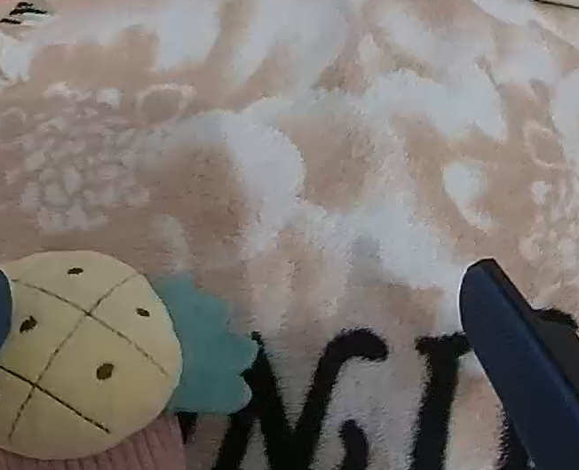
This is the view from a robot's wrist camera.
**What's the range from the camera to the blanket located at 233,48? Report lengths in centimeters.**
20.8 cm

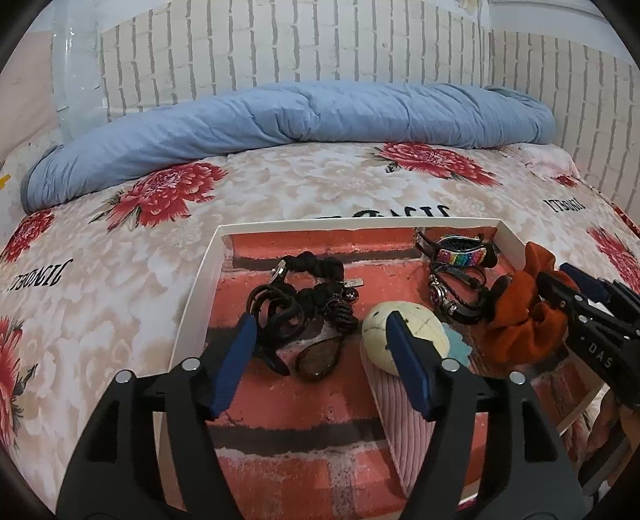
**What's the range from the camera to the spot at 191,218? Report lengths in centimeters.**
30.6 cm

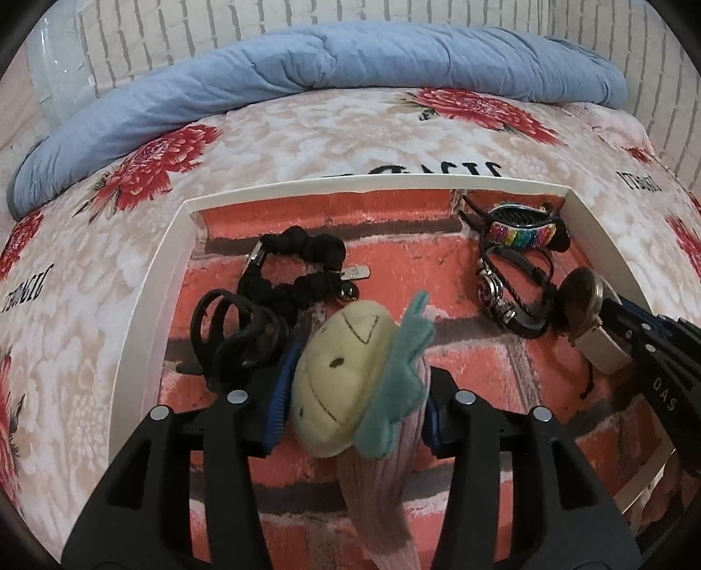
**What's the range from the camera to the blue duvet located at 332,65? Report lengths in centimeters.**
38.4 cm

